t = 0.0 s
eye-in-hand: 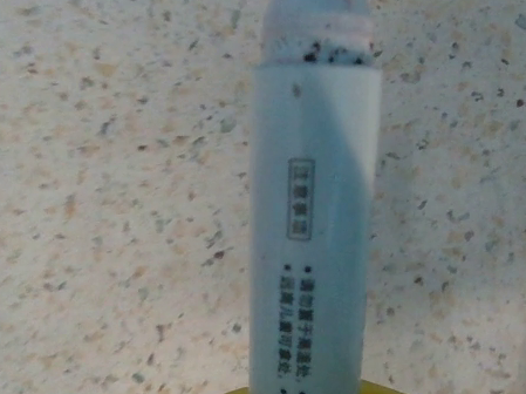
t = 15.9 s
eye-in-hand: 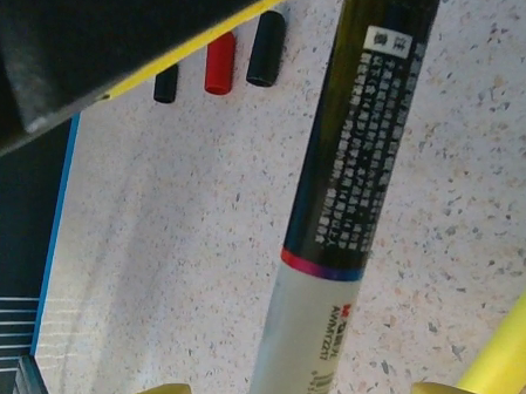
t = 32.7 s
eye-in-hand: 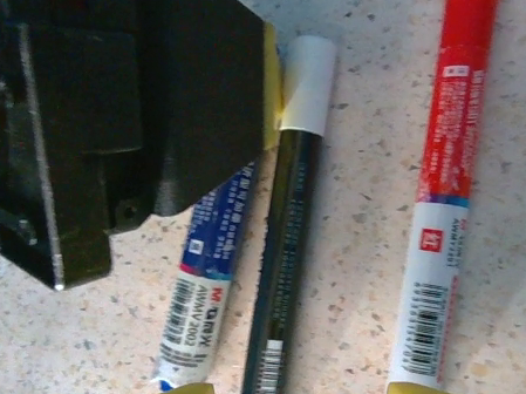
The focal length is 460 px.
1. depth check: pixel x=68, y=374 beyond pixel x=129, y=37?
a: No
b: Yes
b
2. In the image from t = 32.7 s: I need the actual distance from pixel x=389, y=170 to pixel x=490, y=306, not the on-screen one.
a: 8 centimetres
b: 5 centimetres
b
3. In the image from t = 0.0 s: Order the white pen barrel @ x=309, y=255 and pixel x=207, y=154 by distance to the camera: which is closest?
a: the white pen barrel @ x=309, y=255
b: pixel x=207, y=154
a
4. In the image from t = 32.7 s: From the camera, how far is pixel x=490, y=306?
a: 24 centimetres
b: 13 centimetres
b
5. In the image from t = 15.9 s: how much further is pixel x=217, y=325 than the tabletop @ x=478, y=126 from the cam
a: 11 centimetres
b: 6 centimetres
a
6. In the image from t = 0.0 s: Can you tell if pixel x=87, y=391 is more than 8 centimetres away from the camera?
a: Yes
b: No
a
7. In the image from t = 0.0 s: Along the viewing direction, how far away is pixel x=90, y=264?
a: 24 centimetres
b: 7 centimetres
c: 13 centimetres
c
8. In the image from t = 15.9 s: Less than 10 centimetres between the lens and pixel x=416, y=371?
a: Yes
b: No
b
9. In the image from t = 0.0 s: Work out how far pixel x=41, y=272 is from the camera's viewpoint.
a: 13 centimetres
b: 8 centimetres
a
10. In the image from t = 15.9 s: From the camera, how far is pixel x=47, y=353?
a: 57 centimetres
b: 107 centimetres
a
